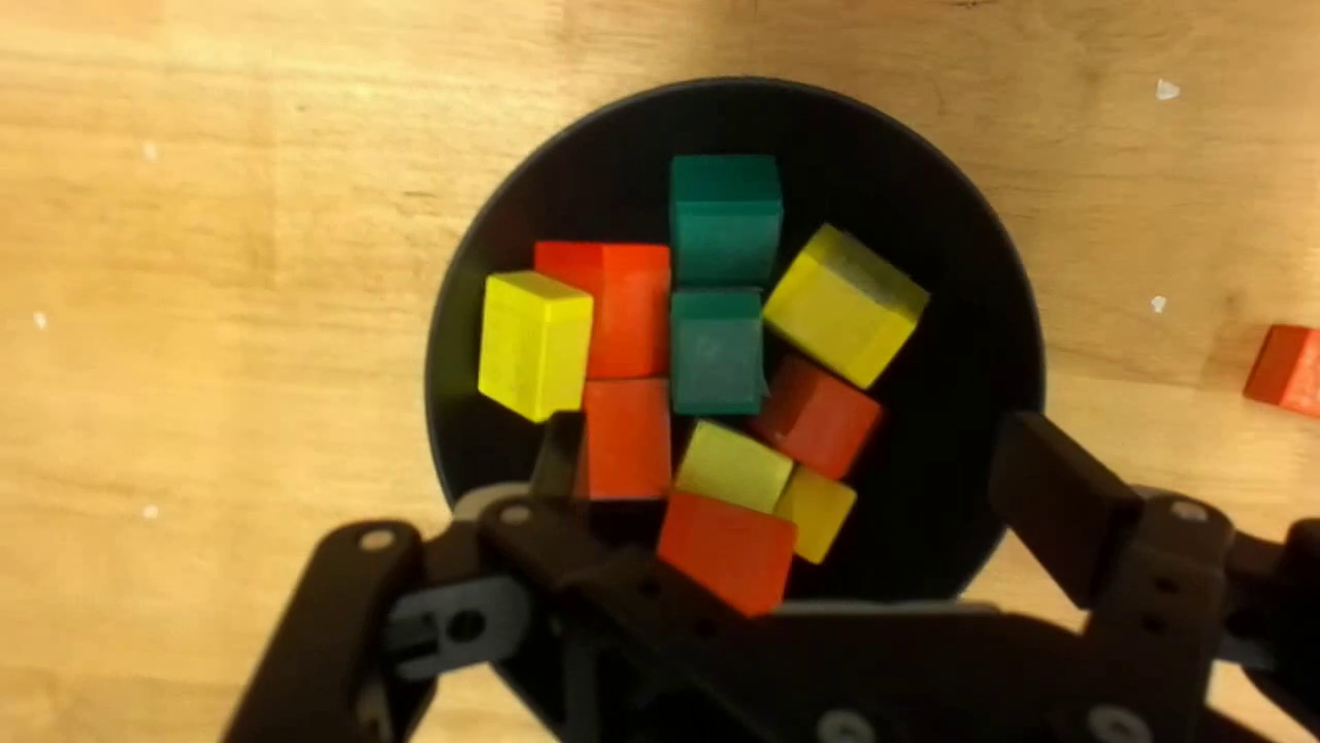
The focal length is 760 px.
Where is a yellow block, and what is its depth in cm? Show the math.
Position in the image: (535, 351)
Endpoints: (481, 341), (588, 353)
Size in pixels = √((588 - 481)² + (353 - 341)²) = 108 px
Actual size ≈ 3.2 cm
Depth = focal length · actual size / size in pixels = 760 · 3.2 / 108 = 22.5 cm
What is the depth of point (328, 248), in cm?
26.6
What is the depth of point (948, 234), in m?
0.221
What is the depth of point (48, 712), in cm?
29.5
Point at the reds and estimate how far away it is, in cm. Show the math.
Position in the image: (627, 422)
Endpoints: (623, 380), (623, 499)
Size in pixels = 499 - 380 = 119 px
Actual size ≈ 3.8 cm
Depth = focal length · actual size / size in pixels = 760 · 3.8 / 119 = 24.3 cm
